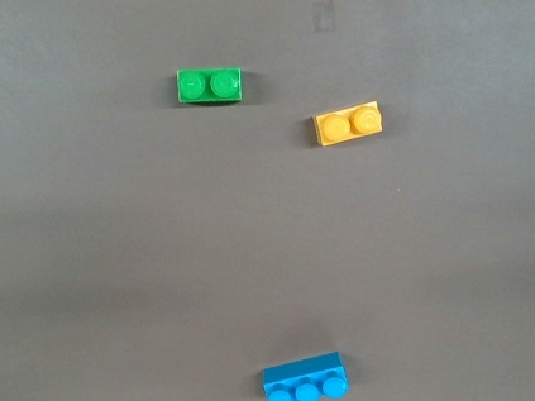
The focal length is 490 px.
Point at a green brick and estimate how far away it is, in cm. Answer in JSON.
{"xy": [201, 85], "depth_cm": 47.0}
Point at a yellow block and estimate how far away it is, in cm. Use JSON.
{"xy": [342, 125], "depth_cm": 48.5}
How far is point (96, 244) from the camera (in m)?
0.56
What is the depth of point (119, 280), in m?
0.57
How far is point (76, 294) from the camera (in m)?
0.57
